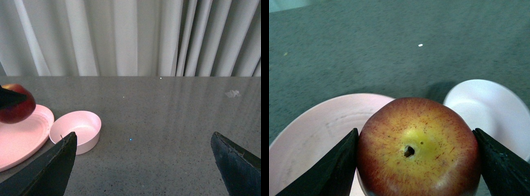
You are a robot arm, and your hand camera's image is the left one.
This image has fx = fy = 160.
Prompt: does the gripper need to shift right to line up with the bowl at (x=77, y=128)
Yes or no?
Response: No.

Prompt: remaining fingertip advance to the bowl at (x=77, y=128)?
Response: 26.0 centimetres.

